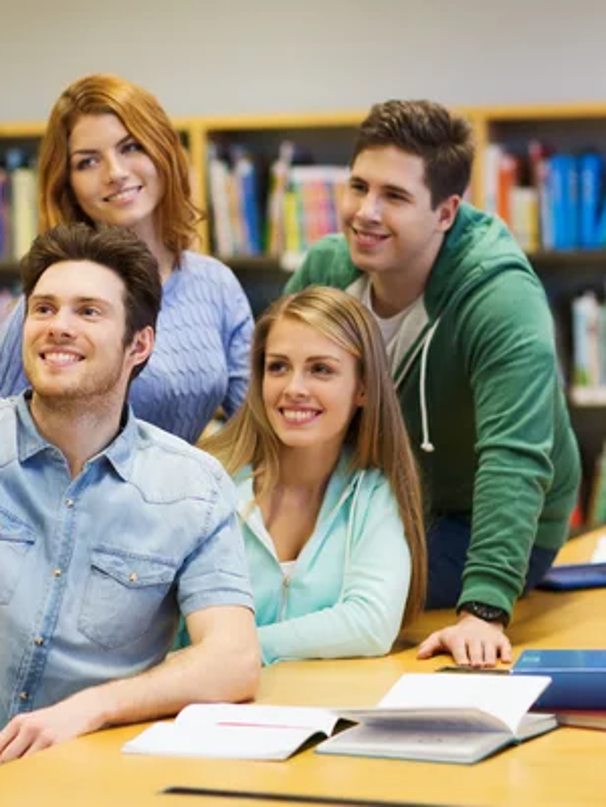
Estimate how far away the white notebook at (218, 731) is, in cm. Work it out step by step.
Edge pixels: (140, 732), (333, 731)
Real span ≈ 23.2 cm
Span in the image = √((333 - 140)² + (732 - 731)²) = 193 px
Focal length ≈ 1770 px
Depth = focal length × real span / span in the image = 1770 × 23.2 / 193 = 212.8 cm
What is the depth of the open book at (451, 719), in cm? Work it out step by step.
Edge pixels: (340, 716), (557, 720)
Real span ≈ 25.5 cm
Span in the image = √((557 - 340)² + (720 - 716)²) = 217 px
Depth = focal length × real span / span in the image = 1770 × 25.5 / 217 = 208.0 cm
